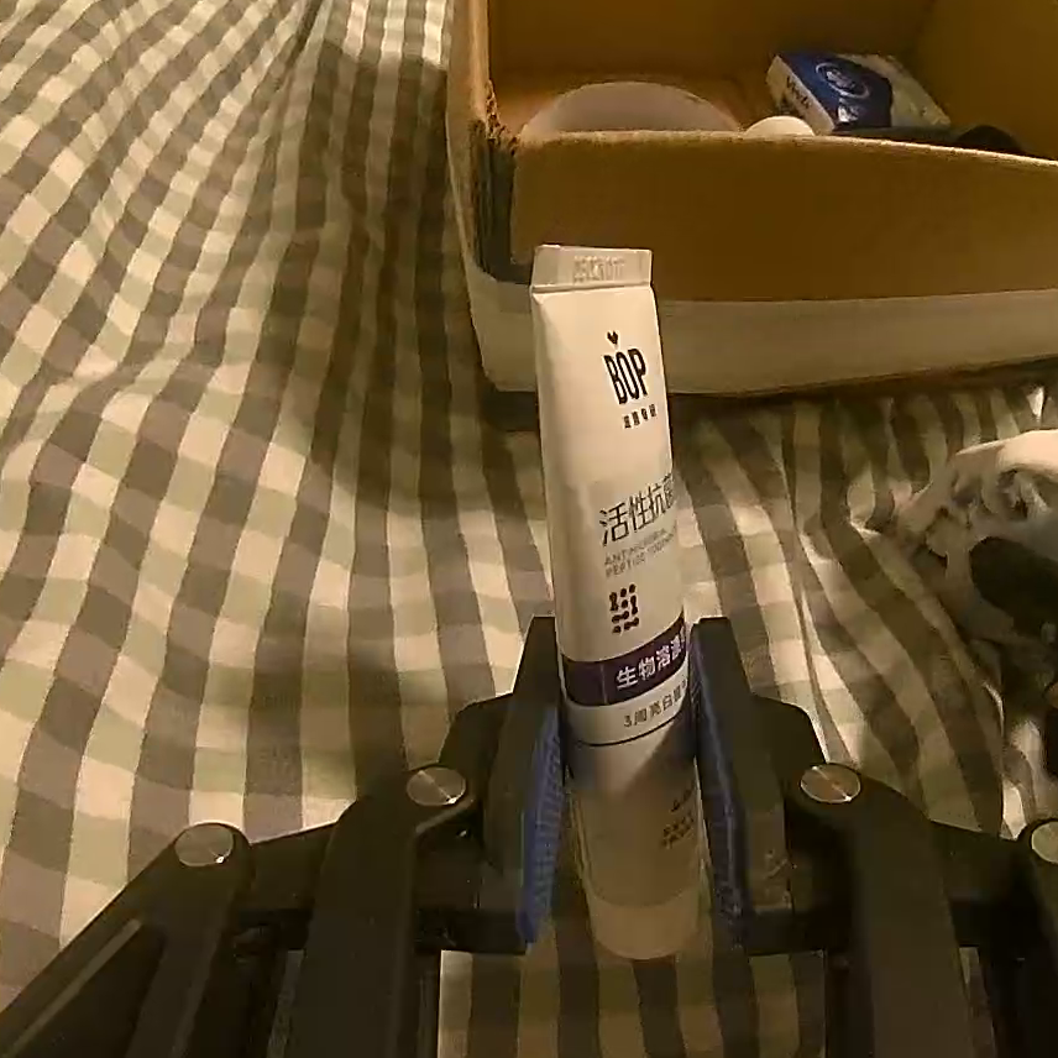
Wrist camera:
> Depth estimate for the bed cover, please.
That's 4.9 inches.
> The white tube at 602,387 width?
Around 0.7 inches, I'd say.
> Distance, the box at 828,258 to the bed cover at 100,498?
That's roughly 6.5 inches.
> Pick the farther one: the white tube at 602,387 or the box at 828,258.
The box is further.
